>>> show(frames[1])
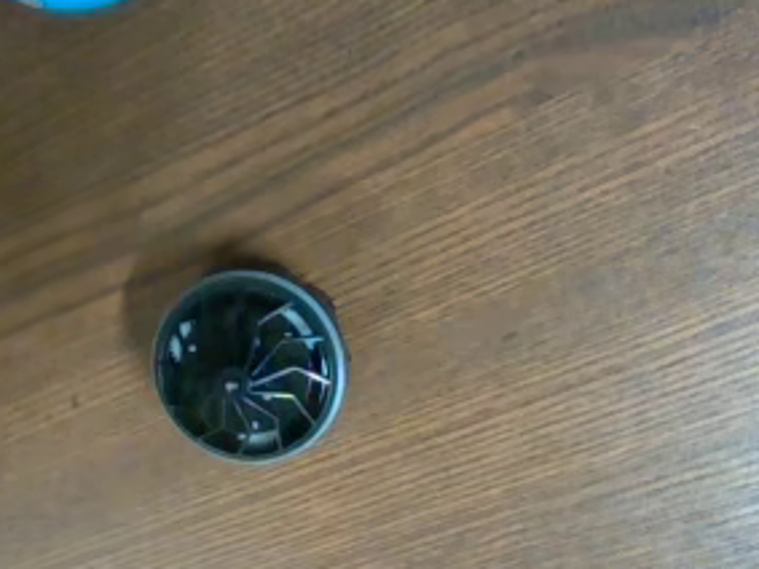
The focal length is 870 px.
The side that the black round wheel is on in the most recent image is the left.
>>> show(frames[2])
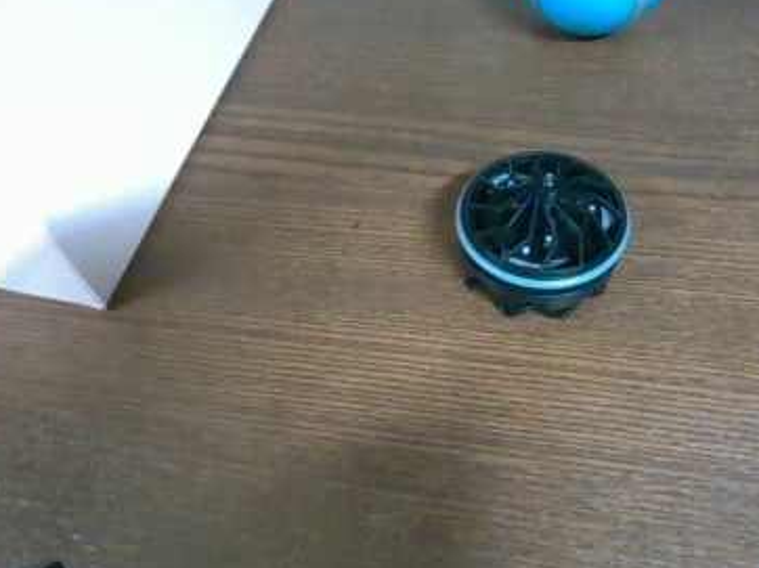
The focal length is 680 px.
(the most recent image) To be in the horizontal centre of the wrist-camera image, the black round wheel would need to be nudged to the left.
